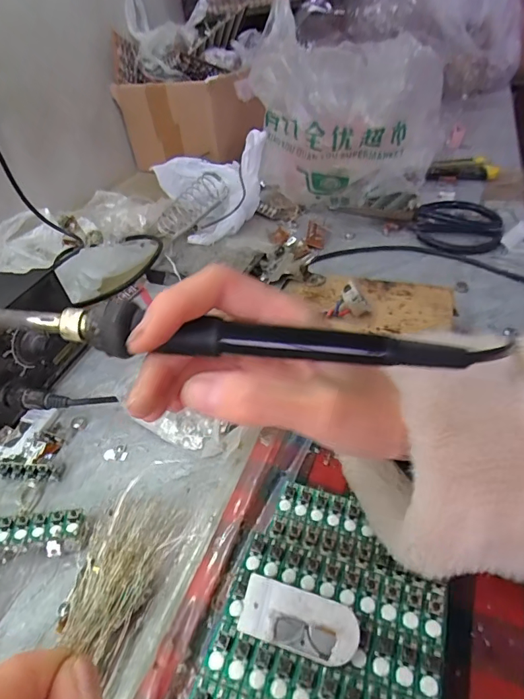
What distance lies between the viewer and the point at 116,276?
476 millimetres

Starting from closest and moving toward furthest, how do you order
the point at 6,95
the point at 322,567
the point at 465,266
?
the point at 322,567 < the point at 465,266 < the point at 6,95

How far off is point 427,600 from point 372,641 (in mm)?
32

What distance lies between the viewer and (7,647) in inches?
9.28

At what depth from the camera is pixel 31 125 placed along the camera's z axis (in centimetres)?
59.3

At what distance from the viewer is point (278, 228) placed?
21.62 inches

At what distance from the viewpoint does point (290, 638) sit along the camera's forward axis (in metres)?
0.196

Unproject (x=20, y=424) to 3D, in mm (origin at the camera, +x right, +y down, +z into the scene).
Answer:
(-189, 58, 345)

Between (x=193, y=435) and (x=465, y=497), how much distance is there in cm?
19.9

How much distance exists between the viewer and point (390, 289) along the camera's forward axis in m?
0.383

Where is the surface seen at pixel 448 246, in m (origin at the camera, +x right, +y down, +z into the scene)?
(0.207, -0.115, 0.497)

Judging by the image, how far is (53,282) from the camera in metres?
0.372

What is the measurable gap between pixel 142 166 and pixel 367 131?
47.3 cm

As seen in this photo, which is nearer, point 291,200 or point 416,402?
point 416,402

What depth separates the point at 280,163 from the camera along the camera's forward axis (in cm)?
54.1

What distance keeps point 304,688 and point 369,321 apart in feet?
0.803

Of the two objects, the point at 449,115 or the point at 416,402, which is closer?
the point at 416,402

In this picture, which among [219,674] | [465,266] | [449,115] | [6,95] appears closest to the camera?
[219,674]

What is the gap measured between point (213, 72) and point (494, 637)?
29.45 inches

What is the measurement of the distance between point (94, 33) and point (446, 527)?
2.566ft

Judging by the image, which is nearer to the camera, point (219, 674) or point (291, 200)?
point (219, 674)

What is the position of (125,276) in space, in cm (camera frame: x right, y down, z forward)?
(-14.9, -8.0, 48.3)

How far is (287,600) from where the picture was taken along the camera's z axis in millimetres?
200
